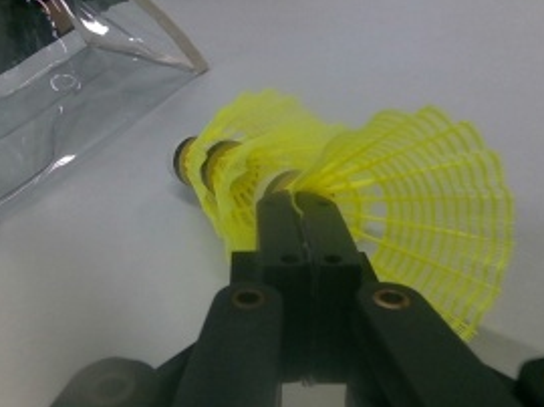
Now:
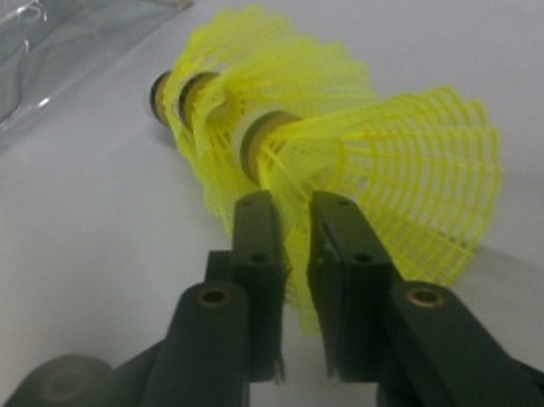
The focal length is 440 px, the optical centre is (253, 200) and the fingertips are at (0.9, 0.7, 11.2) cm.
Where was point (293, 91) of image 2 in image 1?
[301, 160]
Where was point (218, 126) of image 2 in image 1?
[235, 187]
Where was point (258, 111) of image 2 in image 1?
[273, 174]
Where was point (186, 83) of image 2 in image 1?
[208, 149]
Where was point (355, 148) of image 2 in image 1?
[369, 195]
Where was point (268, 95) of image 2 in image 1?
[280, 162]
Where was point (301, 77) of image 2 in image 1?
[307, 147]
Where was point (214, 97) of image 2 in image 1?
[237, 166]
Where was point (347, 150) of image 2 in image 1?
[362, 198]
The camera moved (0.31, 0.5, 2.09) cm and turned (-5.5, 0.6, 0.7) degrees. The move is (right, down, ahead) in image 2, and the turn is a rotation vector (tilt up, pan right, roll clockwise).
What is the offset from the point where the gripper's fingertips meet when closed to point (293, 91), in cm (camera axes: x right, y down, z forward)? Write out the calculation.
Same point in image 1: (301, 160)
Lens distortion: small
Corrected for the turn = (301, 160) rotated by (5.5, -0.6, -0.7) degrees = (296, 116)
Disparity in y = 116 - 91 = 25 px
Pixels from centre = 116 - 200 = -84 px
Depth = (focal length * move down - pixels from centre * move ahead) / disparity = (440 * 0.5 - (-84) * 2.09) / 25 = (220 - (-175.56)) / 25 = 395.56 / 25 = 15.8 cm
Right of the camera = (x - centre x) * depth / focal length = (293 - 253) * 15.8 / 440 = 1.4 cm
Down from the camera = (y - centre y) * depth / focal length = (91 - 200) * 15.8 / 440 = -3.9 cm
From the fingertips = (right, down, depth) - fingertips = (1.4, -3.9, 15.8) - (0.9, 0.7, 11.2) = (0.5, -4.6, 4.6) cm
If I closed now, would that point be between the fingertips? no
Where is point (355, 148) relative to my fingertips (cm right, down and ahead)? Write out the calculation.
Same point in image 1: (369, 195)
Lens distortion: small
Corrected for the turn = (369, 195) rotated by (5.5, -0.6, -0.7) degrees = (364, 151)
Disparity in x = 364 - 355 = 9 px, too small to triangulate
Depth: about 14.4 cm
Right of the camera = (x - centre x) * depth / focal length = (355 - 253) * 14.4 / 440 = 3.3 cm
Down from the camera = (y - centre y) * depth / focal length = (148 - 200) * 14.4 / 440 = -1.7 cm
From the fingertips = (right, down, depth) - fingertips = (3.3, -1.7, 14.4) - (0.9, 0.7, 11.2) = (2.4, -2.4, 3.2) cm
If I closed now, would that point be between the fingertips? no
